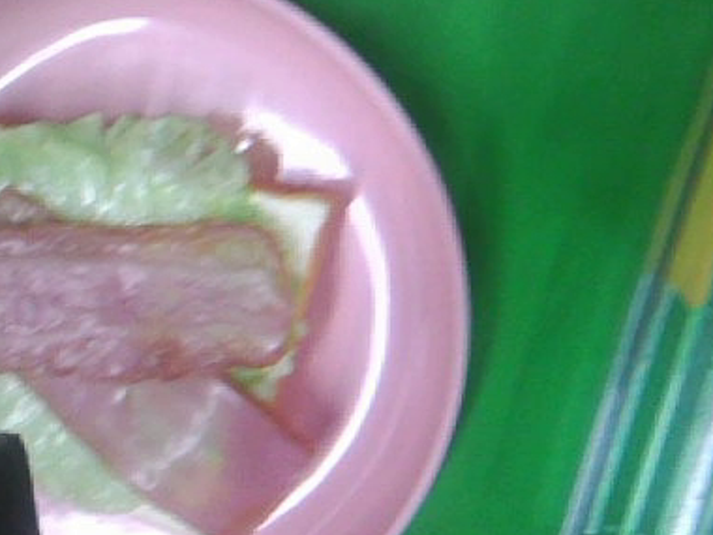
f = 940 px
To grasp the bacon strip at (x=45, y=297), the jaws have to slide left.
Along where the gripper points, the separation between its tips and the bacon strip at (x=45, y=297) is 5.9 in.
